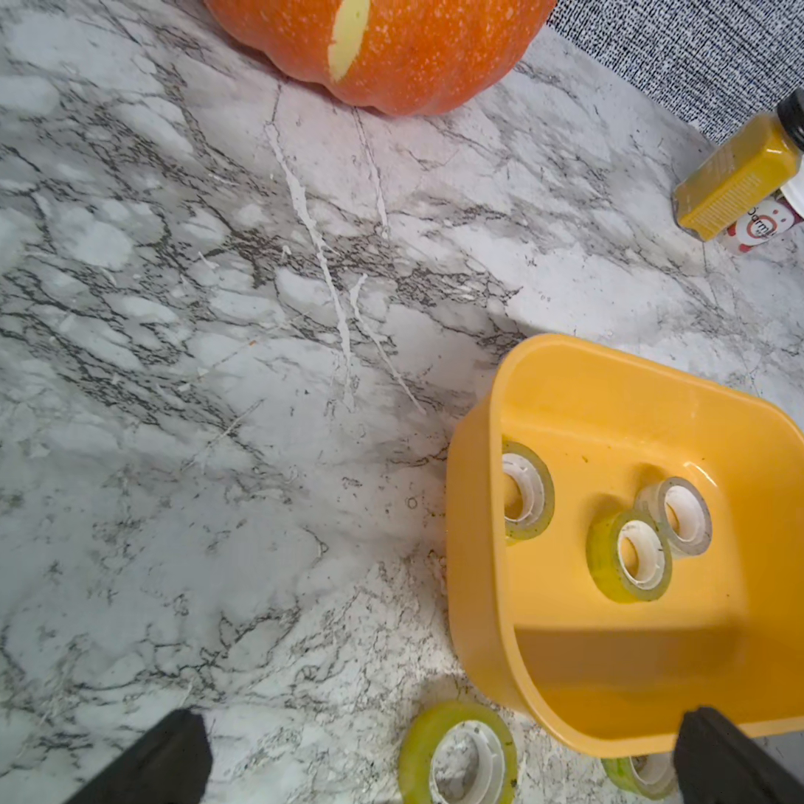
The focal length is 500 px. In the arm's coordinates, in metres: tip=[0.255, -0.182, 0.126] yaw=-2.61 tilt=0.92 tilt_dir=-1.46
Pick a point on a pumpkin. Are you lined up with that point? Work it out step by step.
Pumpkin: pixel (400, 53)
Where the gripper would land if it went straight down: (292, 686)
Gap right in the image ≈ 0.012 m
Gap up in the image ≈ 0.253 m
Image right, in the arm's axes = (cos(yaw), sin(yaw)) = (cos(-2.61), sin(-2.61)) = (-0.862, -0.507)
Image up, in the arm's axes = (-sin(yaw), cos(yaw)) = (0.507, -0.862)
Move = gap right × image right + gap up × image up = 0.012 × (-0.862, -0.507) + 0.253 × (0.507, -0.862) = (0.118, -0.224) m
New position = tip + move = (0.255, -0.182) + (0.118, -0.224) = (0.373, -0.406) m
Length of the move = √(0.118² + (-0.224)²) = 0.253 m
Lined up (within 0.02 m)? 0.253 ≥ 0.02, so no
